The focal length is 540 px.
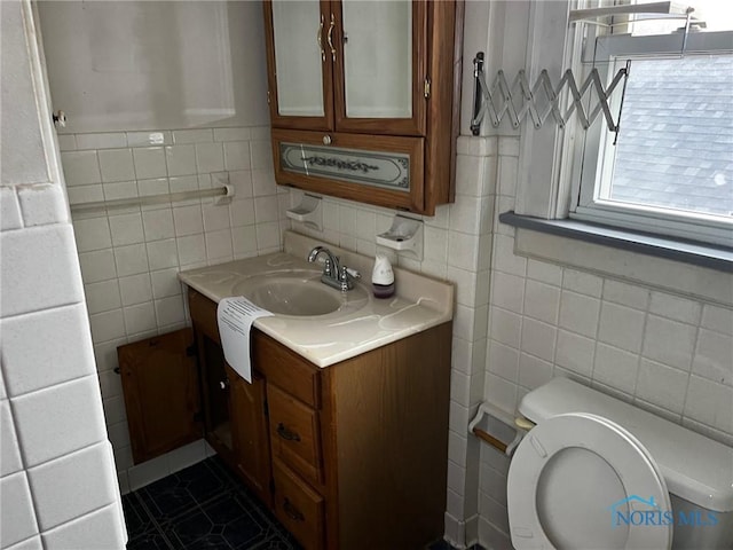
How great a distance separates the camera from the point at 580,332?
1356 mm

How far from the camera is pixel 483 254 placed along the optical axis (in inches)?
58.9

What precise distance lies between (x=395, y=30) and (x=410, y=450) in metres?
1.18

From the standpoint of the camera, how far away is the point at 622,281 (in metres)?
1.24

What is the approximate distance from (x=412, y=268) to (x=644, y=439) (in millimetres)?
798

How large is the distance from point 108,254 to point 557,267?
1.42 metres

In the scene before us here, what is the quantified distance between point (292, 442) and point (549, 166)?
1.03m

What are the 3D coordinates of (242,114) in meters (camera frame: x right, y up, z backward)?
(-0.45, 0.59, -1.98)

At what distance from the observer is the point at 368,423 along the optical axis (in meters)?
1.48

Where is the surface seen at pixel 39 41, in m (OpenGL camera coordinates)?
(-0.89, 0.63, -1.48)

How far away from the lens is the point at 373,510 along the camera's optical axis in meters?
1.58

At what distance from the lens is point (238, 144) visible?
2.01 m

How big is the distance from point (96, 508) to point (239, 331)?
91 cm

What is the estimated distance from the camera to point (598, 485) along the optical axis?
1.10 metres

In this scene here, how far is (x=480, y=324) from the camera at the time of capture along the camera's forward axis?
1560 mm

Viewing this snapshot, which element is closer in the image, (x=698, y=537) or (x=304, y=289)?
(x=698, y=537)

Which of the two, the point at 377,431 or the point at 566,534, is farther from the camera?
the point at 377,431

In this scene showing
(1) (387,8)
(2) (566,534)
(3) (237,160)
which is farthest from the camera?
(3) (237,160)

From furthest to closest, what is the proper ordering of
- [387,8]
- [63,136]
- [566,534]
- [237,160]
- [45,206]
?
[237,160]
[63,136]
[387,8]
[566,534]
[45,206]

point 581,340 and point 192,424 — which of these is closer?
point 581,340

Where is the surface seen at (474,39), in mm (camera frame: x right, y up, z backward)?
(271, 590, -1358)

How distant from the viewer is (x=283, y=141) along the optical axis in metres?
1.92

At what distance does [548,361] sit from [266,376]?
31.5 inches
